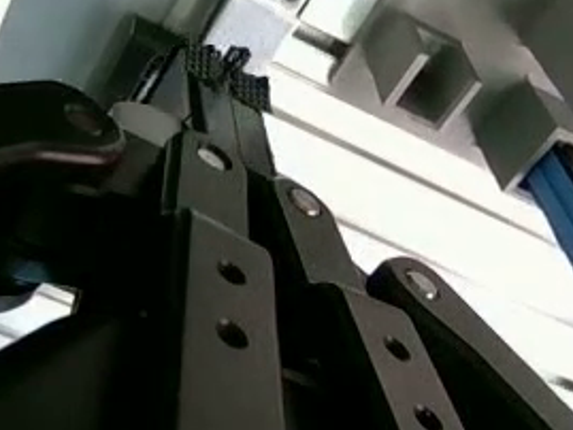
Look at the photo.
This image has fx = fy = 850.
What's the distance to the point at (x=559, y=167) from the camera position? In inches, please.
14.4 inches
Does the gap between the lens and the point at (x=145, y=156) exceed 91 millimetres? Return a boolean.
True
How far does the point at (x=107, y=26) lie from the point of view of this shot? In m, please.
0.200 metres
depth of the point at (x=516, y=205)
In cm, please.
44.3 centimetres
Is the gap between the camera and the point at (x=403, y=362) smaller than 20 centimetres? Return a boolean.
True
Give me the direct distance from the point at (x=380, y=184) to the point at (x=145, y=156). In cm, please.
31.1 centimetres
